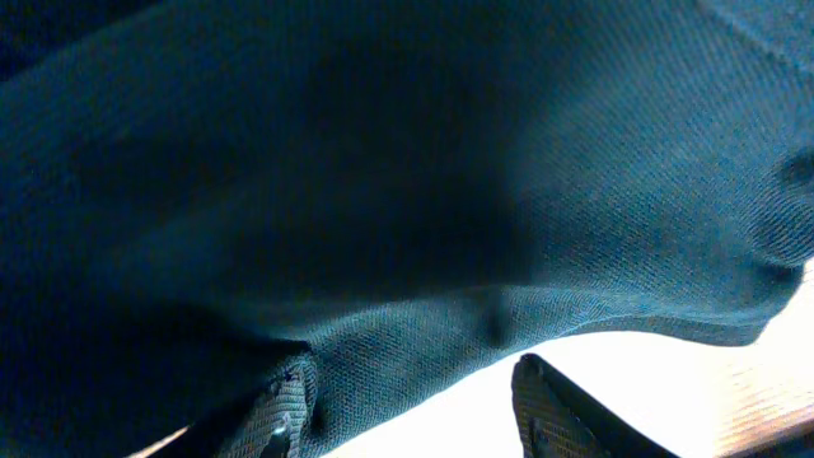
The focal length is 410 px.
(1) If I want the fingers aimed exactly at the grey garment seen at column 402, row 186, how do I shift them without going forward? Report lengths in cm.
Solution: left 0.1 centimetres and up 3.9 centimetres
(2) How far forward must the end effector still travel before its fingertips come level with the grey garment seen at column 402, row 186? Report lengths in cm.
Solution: about 2.0 centimetres
